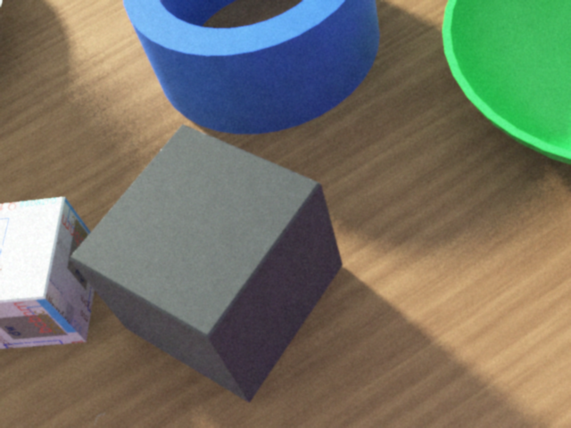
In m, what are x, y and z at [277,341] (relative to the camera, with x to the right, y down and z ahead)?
(-0.003, 0.044, 0.276)

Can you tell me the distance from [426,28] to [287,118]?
7.9 centimetres

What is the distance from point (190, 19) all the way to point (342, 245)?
0.471ft

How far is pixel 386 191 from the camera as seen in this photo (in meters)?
0.315

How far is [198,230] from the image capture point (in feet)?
0.837

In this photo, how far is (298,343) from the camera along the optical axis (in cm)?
28.7

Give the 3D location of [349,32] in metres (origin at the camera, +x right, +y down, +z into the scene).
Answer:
(0.026, -0.073, 0.323)

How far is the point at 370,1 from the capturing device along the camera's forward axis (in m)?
0.334

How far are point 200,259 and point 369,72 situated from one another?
14.2cm

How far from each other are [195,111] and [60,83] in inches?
3.27

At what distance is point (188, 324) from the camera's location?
0.778 ft

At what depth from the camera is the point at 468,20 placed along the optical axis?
32.5cm

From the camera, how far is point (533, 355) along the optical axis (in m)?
0.268

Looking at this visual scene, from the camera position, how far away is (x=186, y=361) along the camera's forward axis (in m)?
0.283

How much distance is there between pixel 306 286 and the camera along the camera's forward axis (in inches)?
10.99

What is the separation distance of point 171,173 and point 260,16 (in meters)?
0.143

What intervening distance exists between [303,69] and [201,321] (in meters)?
0.125

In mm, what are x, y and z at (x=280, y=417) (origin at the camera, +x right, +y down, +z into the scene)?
(-2, 69, 273)

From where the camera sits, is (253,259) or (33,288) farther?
(33,288)
